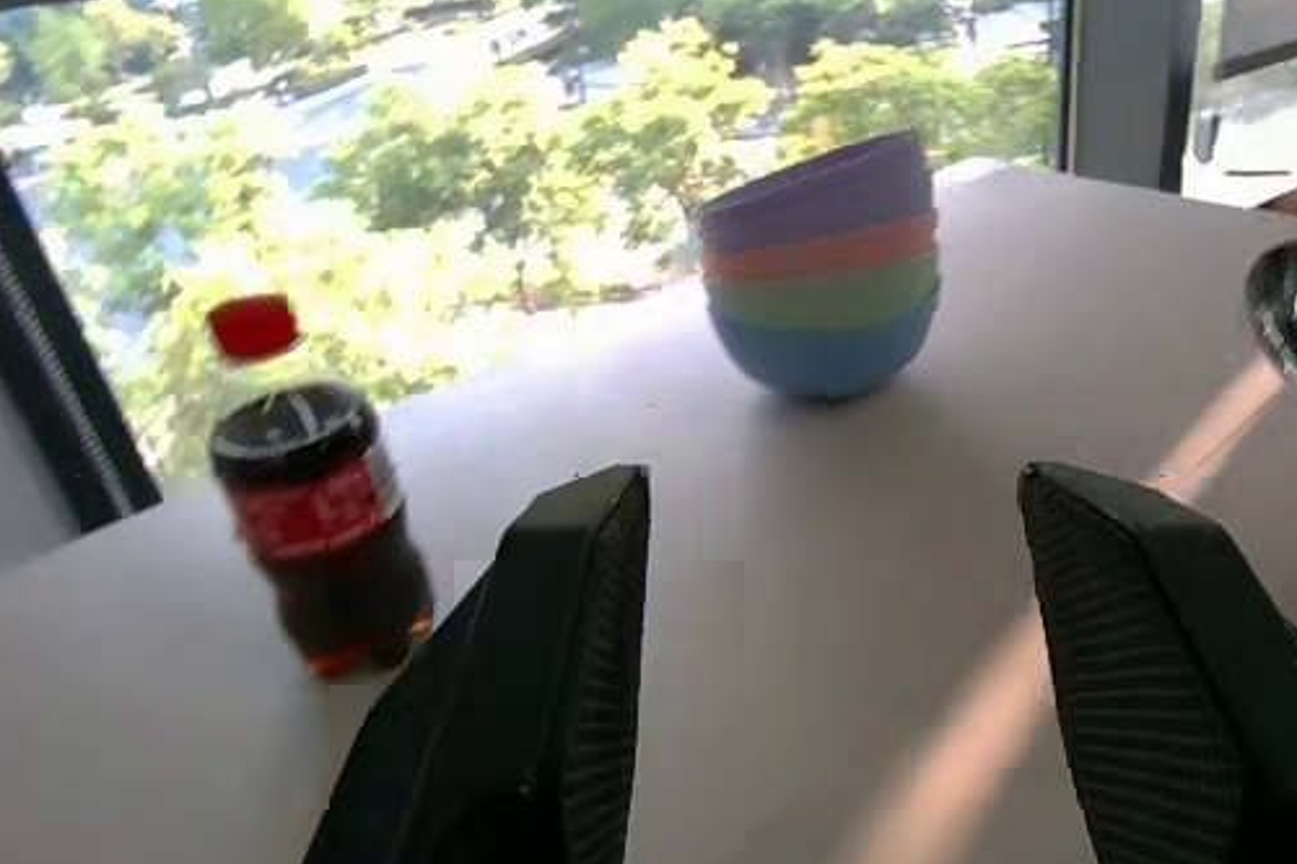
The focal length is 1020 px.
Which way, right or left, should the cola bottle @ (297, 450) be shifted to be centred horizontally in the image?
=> right
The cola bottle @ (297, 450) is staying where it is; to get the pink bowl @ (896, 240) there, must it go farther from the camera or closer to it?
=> closer
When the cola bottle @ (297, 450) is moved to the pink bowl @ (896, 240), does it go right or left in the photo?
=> right
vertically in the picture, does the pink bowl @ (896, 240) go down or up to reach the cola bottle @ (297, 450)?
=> down
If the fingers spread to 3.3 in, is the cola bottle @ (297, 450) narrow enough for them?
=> yes
